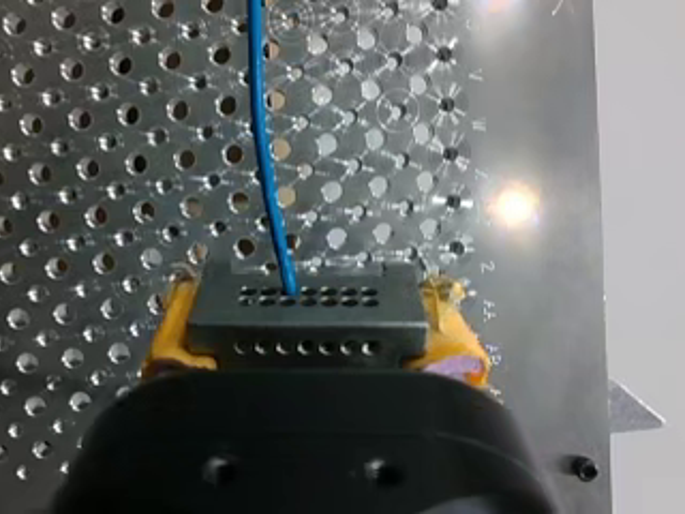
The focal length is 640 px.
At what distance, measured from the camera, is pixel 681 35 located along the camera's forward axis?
11.50 inches

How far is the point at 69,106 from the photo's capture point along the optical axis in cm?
26.3

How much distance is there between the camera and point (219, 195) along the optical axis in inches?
10.70

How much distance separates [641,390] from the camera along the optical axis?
315 millimetres

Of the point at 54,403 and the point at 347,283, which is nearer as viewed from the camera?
the point at 347,283

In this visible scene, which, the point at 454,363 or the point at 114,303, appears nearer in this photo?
the point at 454,363

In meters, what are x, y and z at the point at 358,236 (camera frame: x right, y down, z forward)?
(0.007, -0.009, 0.278)

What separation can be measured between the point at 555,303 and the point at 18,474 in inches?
9.91

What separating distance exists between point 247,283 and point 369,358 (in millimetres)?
27

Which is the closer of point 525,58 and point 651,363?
point 525,58

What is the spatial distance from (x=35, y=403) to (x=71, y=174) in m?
0.103

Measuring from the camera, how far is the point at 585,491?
299mm

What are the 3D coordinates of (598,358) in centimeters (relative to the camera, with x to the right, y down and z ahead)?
(11.2, 4.5, 29.0)

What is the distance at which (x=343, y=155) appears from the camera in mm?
274

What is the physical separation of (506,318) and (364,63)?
125 mm

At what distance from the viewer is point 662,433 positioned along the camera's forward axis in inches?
12.66

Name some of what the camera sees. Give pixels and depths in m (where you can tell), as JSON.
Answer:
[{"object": "perforated table", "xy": [16, 215], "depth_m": 0.267}, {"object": "black connector", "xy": [305, 311], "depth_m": 0.112}, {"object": "blue cable", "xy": [266, 140]}]

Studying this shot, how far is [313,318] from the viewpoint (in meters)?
0.110
